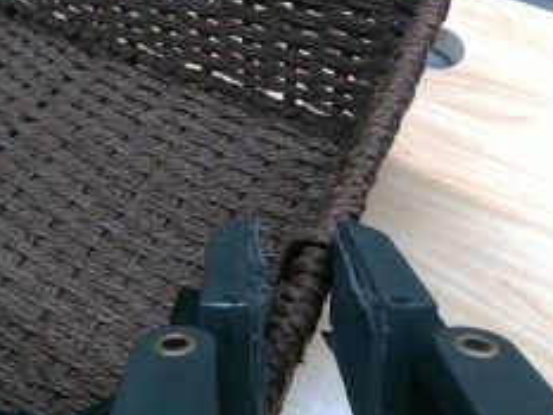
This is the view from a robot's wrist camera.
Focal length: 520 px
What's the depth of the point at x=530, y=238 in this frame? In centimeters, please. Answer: 26.5 centimetres from the camera.
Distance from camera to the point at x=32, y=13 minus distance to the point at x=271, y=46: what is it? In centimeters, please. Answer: It's 5.0 centimetres farther away.
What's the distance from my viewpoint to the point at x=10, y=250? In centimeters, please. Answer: The point at x=10, y=250 sits about 21.9 centimetres away.
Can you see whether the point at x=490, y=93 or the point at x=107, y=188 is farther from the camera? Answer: That would be the point at x=490, y=93.
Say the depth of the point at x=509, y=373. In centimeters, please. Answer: Roughly 6.4 centimetres.
